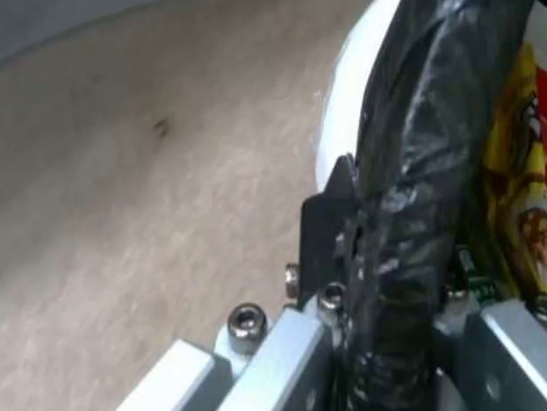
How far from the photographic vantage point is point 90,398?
16.28 inches

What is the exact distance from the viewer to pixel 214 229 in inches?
17.12

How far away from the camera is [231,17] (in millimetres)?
505

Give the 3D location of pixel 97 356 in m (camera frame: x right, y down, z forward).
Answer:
(-0.168, 0.109, 0.423)

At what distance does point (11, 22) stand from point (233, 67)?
10.44 inches

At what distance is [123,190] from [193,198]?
81 millimetres

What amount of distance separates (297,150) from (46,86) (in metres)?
0.316

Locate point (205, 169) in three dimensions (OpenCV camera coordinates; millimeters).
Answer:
(-70, -29, 455)

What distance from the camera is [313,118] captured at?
0.449 meters

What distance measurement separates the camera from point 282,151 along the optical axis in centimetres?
44.3

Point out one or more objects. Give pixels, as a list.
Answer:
- yellow snack wrapper (521, 206)

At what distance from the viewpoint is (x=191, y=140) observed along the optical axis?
46.8 centimetres

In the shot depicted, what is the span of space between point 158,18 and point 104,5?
0.213 feet

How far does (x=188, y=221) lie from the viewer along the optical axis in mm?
444

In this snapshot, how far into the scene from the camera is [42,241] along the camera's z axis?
46.9 cm
